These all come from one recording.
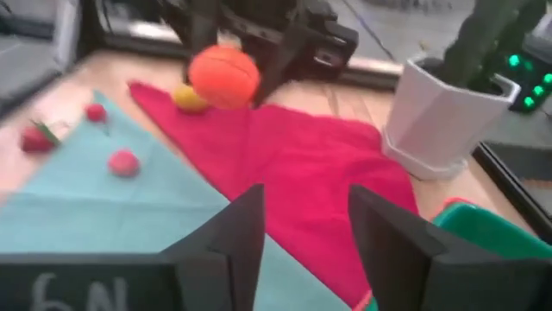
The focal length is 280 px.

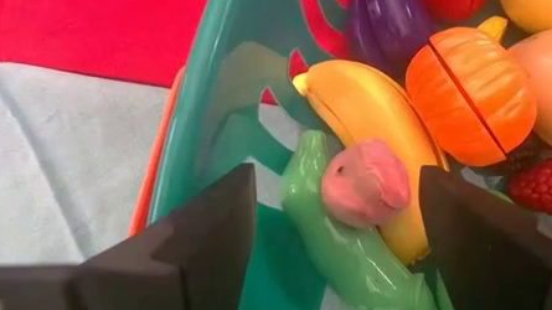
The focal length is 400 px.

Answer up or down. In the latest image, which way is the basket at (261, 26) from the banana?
Up.
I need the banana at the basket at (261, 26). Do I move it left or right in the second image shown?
Left.
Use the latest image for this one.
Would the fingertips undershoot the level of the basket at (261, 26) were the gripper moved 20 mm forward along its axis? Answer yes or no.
Yes.
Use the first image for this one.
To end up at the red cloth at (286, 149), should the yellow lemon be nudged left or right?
Right.
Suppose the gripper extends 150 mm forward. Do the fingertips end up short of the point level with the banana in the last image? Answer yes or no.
No.
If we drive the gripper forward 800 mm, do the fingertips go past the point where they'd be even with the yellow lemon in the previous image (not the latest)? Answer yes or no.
Yes.
